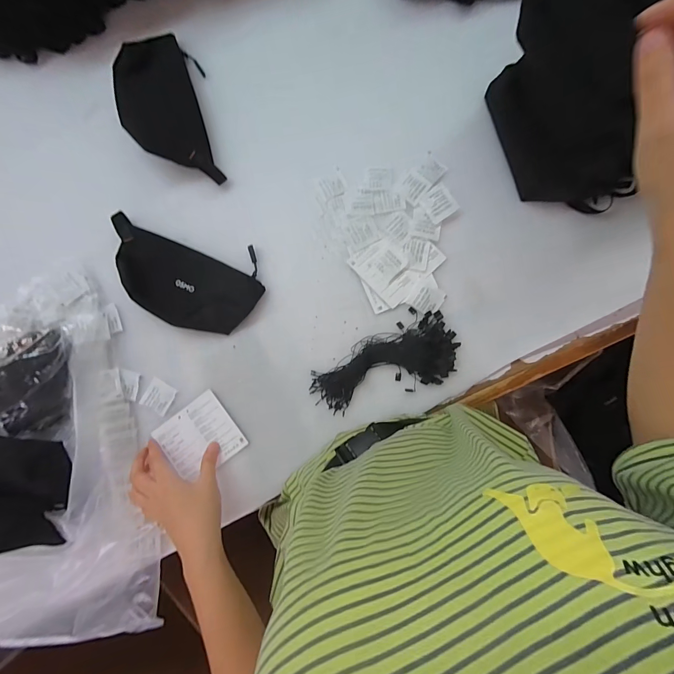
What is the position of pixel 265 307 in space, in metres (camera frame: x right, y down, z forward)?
(-0.096, -0.040, 0.460)

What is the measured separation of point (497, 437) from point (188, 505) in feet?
1.189

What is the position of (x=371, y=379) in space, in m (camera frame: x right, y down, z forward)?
(0.044, 0.055, 0.447)

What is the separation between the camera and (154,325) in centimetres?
46.1

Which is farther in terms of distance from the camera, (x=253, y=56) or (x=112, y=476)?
(x=253, y=56)

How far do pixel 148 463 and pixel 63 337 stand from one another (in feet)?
0.619

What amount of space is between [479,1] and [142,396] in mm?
702

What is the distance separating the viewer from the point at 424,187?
454mm

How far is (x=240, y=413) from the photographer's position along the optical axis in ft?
1.492

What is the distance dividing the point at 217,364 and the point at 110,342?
0.145 metres

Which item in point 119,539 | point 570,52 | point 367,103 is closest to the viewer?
point 570,52

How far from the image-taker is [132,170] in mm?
457

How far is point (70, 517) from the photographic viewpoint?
38.3 centimetres

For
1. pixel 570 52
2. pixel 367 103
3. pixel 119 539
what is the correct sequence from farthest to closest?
pixel 367 103, pixel 119 539, pixel 570 52

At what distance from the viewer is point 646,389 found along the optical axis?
29.1cm

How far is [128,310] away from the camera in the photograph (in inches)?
18.27

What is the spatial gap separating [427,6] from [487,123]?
0.190 m

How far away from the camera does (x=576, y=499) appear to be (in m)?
0.203

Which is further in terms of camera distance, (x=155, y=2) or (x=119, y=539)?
(x=155, y=2)

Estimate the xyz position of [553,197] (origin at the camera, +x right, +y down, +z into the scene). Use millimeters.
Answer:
(257, -166, 407)

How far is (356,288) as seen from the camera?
45.7 centimetres

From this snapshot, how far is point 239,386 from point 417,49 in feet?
1.697
